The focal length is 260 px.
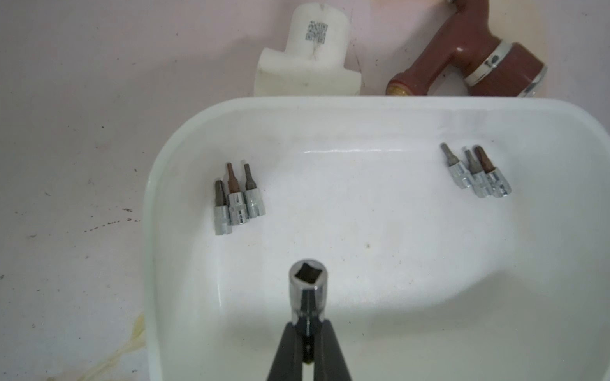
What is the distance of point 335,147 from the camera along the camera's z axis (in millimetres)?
181

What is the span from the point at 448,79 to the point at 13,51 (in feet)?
0.95

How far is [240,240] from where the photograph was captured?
0.18 metres

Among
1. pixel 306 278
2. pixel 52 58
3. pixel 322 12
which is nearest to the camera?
pixel 306 278

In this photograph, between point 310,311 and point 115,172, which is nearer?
point 310,311

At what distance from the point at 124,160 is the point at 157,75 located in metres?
0.06

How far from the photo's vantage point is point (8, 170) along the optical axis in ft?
0.55

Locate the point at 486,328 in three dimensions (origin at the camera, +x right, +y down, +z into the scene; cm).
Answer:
(13.6, 9.7, 19.5)

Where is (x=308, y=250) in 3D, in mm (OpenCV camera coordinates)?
(2, 39, 185)

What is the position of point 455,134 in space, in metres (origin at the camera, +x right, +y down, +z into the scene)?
(0.102, -0.036, 0.176)

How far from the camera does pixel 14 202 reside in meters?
0.17

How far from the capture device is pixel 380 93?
0.19 metres

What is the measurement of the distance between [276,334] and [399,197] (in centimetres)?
12.6

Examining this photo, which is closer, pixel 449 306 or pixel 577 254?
pixel 577 254

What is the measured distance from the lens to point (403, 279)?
0.19 meters

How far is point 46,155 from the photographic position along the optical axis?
0.555ft

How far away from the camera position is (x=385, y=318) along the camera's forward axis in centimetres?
19.3

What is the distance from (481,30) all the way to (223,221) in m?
0.20

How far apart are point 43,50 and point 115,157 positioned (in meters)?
0.08

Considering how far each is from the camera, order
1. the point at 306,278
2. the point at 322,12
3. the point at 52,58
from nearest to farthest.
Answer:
the point at 306,278 < the point at 322,12 < the point at 52,58

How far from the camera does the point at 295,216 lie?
7.19 inches

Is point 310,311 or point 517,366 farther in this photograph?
point 517,366
